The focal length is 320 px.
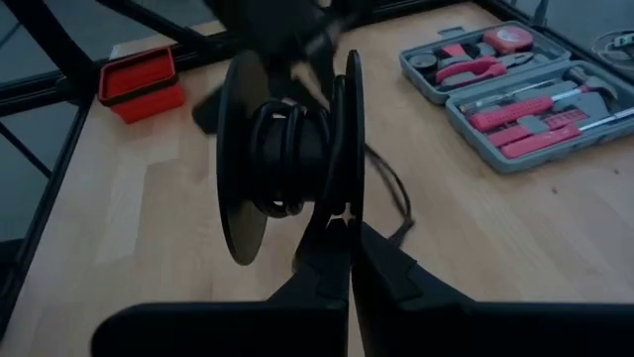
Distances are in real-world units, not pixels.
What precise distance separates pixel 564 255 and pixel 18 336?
0.51 m

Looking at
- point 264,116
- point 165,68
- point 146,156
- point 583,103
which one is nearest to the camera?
point 264,116

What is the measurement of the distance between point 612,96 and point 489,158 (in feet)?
0.59

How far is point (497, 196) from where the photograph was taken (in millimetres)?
332

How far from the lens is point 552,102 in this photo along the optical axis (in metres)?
0.39

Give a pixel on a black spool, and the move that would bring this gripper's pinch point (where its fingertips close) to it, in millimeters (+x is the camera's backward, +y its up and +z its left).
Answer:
(287,149), offset (7, 28, 21)

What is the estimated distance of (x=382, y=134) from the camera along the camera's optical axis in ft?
1.35

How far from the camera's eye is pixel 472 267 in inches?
11.40

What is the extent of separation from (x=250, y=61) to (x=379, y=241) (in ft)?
0.25

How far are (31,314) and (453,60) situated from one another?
1.917 feet

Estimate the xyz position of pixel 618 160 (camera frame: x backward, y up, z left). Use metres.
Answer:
(-0.343, 0.021, -0.322)

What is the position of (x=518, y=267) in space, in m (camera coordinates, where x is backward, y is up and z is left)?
(-0.284, -0.078, -0.177)

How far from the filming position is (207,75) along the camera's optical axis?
0.56 metres

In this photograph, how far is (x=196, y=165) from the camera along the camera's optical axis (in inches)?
16.52

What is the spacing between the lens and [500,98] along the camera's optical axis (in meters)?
0.40

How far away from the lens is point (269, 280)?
1.004 ft

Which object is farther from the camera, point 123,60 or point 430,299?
point 123,60

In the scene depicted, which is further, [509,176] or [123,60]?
[123,60]
